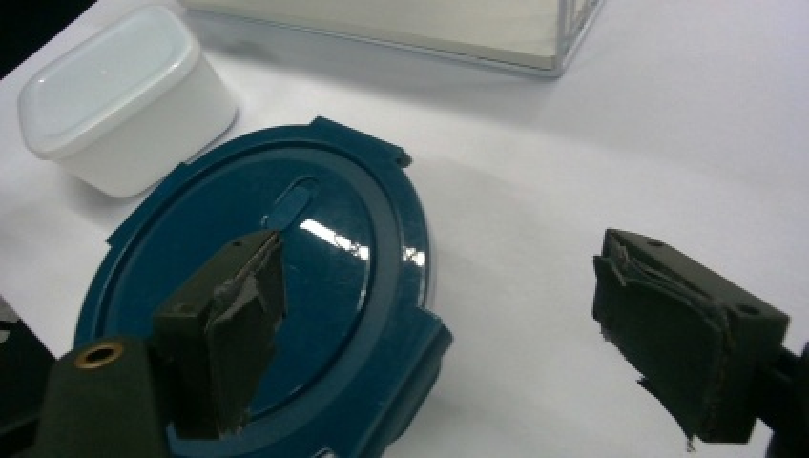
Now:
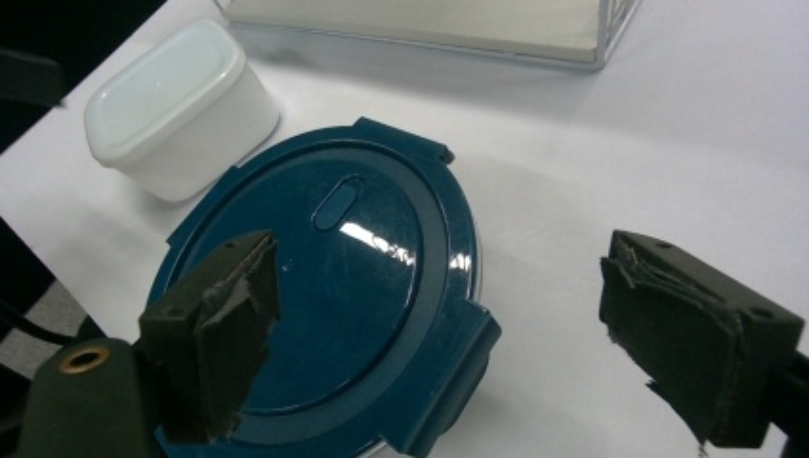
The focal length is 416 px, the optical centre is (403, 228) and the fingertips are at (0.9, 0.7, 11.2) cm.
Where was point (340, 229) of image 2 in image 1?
[293, 232]
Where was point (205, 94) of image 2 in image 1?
[155, 84]
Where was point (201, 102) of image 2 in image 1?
[150, 93]
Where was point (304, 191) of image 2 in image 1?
[256, 191]
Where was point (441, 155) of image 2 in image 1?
[398, 158]
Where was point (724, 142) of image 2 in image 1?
[672, 153]
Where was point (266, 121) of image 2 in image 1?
[221, 115]
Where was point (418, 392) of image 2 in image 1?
[366, 402]
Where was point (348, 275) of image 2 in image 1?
[299, 279]
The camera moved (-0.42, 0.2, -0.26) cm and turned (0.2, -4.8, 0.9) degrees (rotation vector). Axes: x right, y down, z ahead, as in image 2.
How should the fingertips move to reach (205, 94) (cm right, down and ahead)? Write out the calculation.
Same point in image 1: (155, 84)
Lens distortion: small
With the camera's turn undone = (155, 84) rotated by (-0.2, 4.8, -0.9) degrees = (198, 95)
Shift in x = 198 - 205 = -7 px, too small to triangulate
Estimated depth: about 27.2 cm
Right of the camera: about -13.1 cm
Down from the camera: about -8.8 cm
From the fingertips = (right, down, depth) - fingertips = (-13.1, -8.8, 27.2) - (0.9, 0.7, 11.2) = (-14.0, -9.5, 16.0) cm
Would closing now pinch that exact spot? no
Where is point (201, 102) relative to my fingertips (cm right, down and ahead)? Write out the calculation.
Same point in image 1: (150, 93)
Lens distortion: small
With the camera's turn undone = (150, 93) rotated by (-0.2, 4.8, -0.9) degrees = (194, 104)
Shift in x = 194 - 201 = -7 px, too small to triangulate
Estimated depth: about 27.3 cm
Right of the camera: about -13.4 cm
Down from the camera: about -8.4 cm
From the fingertips = (right, down, depth) - fingertips = (-13.4, -8.4, 27.3) - (0.9, 0.7, 11.2) = (-14.3, -9.1, 16.1) cm
Would closing now pinch that exact spot? no
